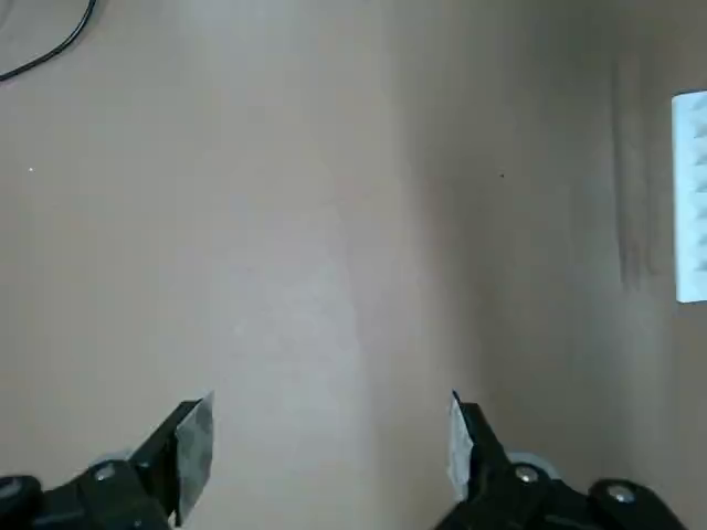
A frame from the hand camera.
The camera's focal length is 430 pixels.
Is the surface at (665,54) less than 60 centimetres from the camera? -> Yep.
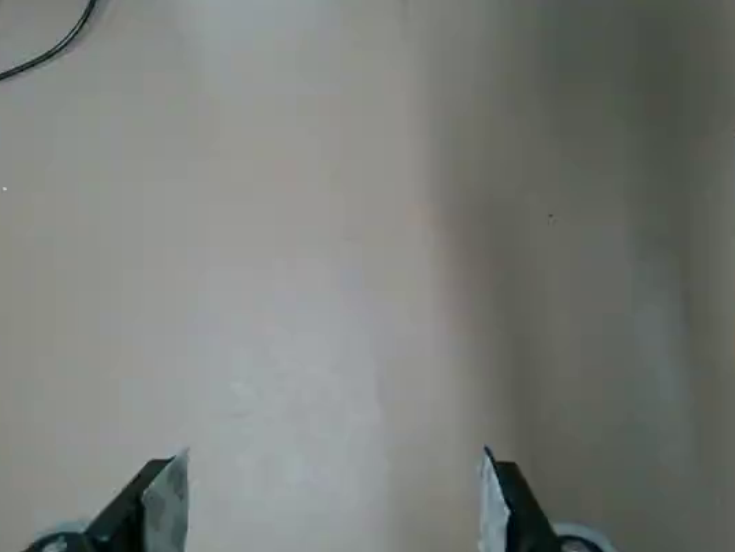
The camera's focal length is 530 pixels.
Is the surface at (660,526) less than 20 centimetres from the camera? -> Nope.
